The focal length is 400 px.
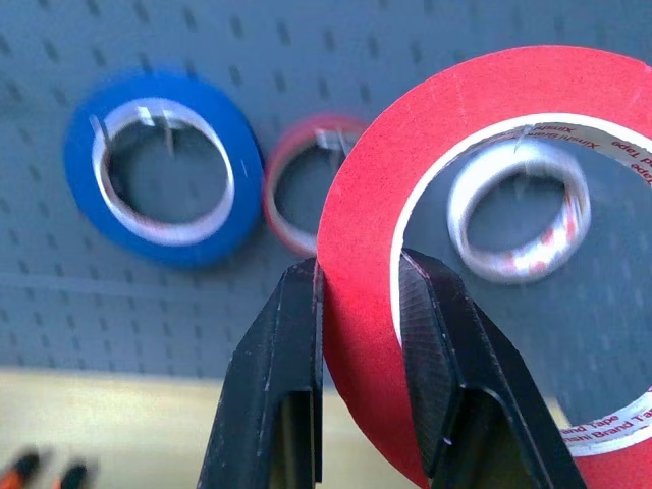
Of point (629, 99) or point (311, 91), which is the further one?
point (311, 91)

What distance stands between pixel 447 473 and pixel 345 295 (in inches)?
1.54

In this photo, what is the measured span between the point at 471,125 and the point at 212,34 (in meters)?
0.172

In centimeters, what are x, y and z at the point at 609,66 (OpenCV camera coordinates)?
(7.0, -4.2, 9.5)

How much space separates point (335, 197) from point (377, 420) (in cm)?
5.1

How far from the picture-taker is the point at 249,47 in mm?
218

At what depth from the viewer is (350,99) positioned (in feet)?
0.764

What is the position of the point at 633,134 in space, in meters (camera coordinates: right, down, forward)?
(0.075, -0.026, 0.094)

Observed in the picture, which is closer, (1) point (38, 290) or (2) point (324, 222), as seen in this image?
(2) point (324, 222)

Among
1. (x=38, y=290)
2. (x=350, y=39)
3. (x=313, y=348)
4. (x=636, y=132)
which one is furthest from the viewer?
(x=38, y=290)

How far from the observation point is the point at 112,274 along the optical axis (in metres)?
0.299

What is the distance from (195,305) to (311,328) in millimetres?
270

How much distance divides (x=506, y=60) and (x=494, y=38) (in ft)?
0.506

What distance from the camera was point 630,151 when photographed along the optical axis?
3.86 inches

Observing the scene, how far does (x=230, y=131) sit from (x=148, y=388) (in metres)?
0.224

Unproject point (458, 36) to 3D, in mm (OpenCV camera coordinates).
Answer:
(77, -115, 220)

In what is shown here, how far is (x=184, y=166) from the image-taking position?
244mm

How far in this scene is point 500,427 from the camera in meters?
0.058

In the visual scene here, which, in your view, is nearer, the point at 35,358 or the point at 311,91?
the point at 311,91

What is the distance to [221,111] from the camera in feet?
0.732

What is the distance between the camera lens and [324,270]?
9.1 cm

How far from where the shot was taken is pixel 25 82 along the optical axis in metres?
0.222

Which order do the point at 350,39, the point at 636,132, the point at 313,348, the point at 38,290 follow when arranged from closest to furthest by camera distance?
the point at 313,348 → the point at 636,132 → the point at 350,39 → the point at 38,290
